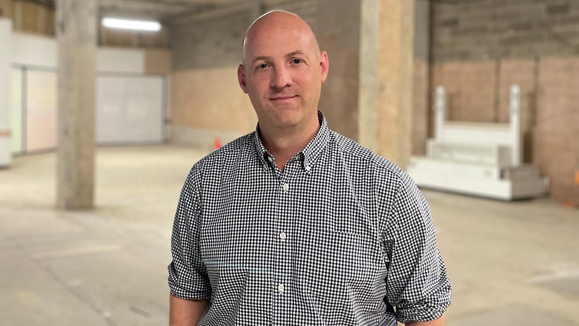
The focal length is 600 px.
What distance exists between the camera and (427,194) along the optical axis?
9.43 m

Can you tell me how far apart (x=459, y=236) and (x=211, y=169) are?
538 cm

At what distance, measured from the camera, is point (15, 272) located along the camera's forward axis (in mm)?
4703

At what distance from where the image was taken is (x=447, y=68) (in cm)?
1066

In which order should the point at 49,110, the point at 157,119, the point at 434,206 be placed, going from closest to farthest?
1. the point at 434,206
2. the point at 49,110
3. the point at 157,119

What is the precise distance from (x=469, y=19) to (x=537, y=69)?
1583 millimetres

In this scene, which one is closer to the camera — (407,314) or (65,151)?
(407,314)

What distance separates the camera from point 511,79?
9523 mm

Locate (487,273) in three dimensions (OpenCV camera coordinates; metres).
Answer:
(1.63, 0.91, 4.95)

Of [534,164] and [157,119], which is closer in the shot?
[534,164]

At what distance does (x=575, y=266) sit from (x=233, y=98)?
11284mm

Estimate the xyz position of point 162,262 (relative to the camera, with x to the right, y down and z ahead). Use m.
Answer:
(-1.08, 0.85, 5.12)

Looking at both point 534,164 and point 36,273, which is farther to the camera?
point 534,164

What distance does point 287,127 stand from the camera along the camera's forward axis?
1.31 meters

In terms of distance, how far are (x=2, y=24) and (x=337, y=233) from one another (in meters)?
11.4

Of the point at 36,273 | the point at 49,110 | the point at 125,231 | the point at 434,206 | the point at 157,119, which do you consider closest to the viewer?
the point at 36,273

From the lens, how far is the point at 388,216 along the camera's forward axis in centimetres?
127

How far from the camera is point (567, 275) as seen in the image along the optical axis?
498 centimetres

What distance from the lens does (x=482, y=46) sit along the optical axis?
32.7 feet

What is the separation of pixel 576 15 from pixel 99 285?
7393 mm

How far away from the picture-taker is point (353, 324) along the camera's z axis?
128 centimetres

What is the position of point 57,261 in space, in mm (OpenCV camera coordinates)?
(-1950, 825, 5070)

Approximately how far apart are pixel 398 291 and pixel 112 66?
1743 cm
